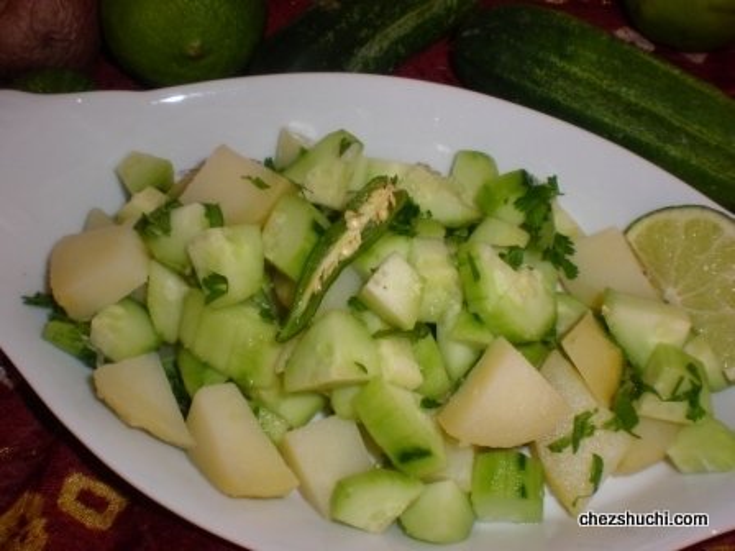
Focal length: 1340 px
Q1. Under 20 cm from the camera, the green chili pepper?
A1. no

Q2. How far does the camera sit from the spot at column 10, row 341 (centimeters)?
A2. roughly 42.3 cm

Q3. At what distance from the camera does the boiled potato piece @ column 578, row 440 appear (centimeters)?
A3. roughly 43.0 cm

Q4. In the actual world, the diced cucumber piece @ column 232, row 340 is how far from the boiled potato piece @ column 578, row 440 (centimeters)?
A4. roughly 11.5 cm

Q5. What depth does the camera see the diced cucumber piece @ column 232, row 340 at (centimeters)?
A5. roughly 42.6 cm

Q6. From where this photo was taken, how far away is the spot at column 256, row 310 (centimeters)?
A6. roughly 43.4 cm

